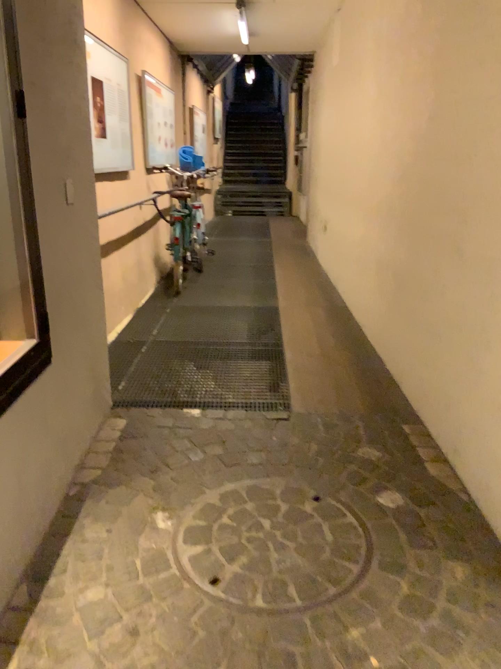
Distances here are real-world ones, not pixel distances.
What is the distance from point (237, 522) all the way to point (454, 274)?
133 centimetres

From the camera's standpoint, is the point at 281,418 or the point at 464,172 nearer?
the point at 464,172

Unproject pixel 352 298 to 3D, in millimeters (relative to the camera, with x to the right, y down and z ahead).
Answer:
(864, -245, 4656)

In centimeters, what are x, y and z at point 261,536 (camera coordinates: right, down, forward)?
(4, 70, 187)

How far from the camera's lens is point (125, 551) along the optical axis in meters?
1.79

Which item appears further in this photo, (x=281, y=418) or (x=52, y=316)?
(x=281, y=418)

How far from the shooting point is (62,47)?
187 cm

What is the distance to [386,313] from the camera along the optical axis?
3.49 m

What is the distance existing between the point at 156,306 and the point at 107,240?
3.02 ft

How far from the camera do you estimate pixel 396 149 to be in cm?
329

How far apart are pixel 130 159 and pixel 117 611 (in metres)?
3.76

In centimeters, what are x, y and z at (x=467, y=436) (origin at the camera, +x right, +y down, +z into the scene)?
(85, 43, 217)

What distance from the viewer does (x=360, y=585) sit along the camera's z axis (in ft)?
5.44

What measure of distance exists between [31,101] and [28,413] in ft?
3.20

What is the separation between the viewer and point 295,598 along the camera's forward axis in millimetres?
1607

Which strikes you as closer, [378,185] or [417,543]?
[417,543]

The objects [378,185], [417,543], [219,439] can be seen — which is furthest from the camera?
[378,185]

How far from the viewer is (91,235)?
2.25 m

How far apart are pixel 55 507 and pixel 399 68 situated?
2.96 meters

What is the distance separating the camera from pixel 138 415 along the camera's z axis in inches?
107

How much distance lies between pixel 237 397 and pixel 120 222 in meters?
2.00

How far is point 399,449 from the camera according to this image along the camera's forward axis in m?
2.44

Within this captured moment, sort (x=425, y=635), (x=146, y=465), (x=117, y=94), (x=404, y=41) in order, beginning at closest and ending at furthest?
(x=425, y=635) → (x=146, y=465) → (x=404, y=41) → (x=117, y=94)
